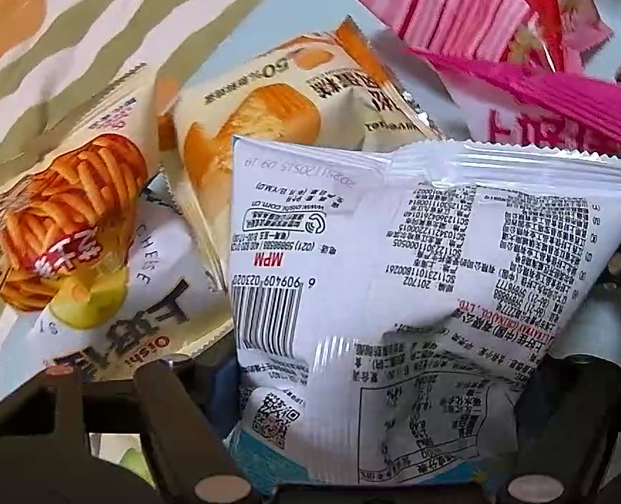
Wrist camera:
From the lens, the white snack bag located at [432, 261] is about 4.1 inches away.
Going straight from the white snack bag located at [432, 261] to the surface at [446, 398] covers 1.2 inches.
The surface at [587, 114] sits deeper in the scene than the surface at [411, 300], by 1.0 inches.
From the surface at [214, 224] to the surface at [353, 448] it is 3.7 inches.
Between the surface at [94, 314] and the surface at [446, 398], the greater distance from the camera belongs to the surface at [94, 314].
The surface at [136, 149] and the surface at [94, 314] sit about 2.4 inches from each other.
